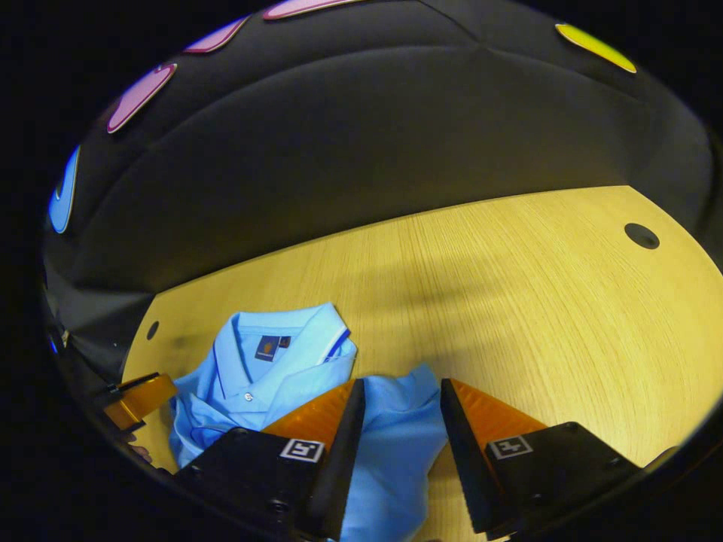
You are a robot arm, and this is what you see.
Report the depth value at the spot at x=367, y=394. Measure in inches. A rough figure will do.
Roughly 6 in.
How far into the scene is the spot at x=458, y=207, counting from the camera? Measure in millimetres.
It's about 280 mm away.
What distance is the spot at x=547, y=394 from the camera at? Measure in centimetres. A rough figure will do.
About 10 cm from the camera.
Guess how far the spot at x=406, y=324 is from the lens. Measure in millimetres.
189 mm from the camera.
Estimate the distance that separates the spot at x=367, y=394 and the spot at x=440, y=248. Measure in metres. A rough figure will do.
Straight line: 0.17 m.
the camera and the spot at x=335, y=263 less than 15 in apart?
yes
